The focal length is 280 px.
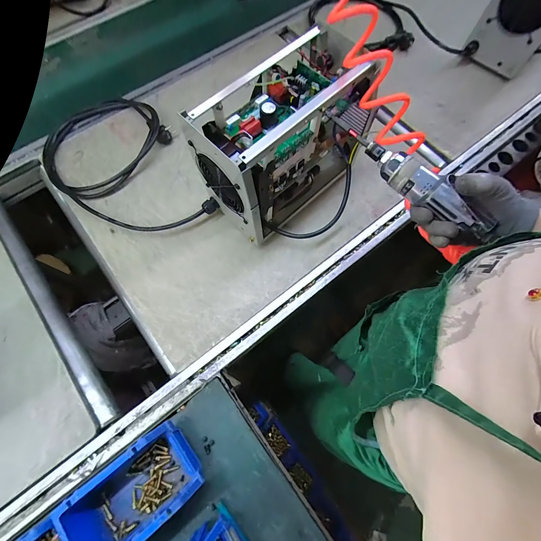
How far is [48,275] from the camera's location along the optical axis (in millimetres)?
954

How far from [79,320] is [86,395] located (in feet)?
0.987

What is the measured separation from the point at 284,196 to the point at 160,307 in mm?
327

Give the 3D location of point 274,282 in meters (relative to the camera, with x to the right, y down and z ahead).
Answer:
(0.009, 0.023, 0.540)

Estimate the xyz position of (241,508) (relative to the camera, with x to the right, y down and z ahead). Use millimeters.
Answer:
(-43, 353, 409)

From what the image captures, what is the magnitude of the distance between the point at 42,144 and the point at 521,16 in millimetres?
1079

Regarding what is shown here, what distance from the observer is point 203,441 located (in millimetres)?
436

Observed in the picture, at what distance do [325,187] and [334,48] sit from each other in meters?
0.232

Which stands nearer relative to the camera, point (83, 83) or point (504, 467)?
point (504, 467)

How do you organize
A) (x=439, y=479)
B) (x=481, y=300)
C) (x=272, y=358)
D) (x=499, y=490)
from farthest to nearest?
(x=272, y=358) > (x=481, y=300) > (x=439, y=479) > (x=499, y=490)

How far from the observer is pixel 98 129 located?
669mm

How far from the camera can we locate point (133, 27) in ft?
2.651

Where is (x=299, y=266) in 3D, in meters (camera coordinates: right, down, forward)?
(0.057, -0.007, 0.546)

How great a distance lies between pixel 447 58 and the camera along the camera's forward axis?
26.29 inches

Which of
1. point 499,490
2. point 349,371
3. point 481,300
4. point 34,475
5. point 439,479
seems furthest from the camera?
point 34,475

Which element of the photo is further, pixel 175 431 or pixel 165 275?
pixel 165 275

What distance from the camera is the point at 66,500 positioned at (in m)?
0.352

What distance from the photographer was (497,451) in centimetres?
14.3

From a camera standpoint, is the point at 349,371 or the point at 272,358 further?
the point at 272,358

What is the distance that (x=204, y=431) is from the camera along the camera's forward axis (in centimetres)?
44.1

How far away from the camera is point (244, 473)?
16.60 inches

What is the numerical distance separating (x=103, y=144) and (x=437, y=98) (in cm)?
83.7

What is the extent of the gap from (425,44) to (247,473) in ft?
3.278
